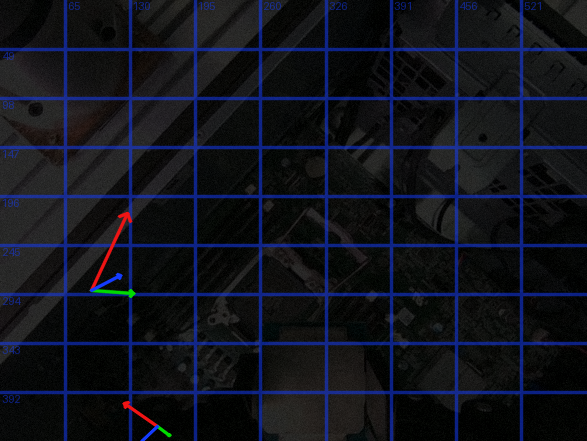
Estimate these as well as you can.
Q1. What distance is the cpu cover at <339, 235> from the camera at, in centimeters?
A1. 32.0 cm

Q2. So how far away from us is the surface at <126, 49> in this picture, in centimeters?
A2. 33.6 cm

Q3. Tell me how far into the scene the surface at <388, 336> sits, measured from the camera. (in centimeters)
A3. 28.9 cm

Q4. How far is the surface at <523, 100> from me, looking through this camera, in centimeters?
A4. 24.4 cm

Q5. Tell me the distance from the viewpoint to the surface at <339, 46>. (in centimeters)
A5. 26.8 cm

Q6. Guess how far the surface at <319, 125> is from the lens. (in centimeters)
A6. 34.5 cm

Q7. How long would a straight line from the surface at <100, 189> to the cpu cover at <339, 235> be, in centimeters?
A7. 23.0 cm

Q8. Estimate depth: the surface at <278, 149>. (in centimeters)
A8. 32.8 cm

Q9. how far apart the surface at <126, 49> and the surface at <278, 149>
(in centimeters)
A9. 17.1 cm

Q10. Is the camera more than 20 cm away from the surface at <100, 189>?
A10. Yes

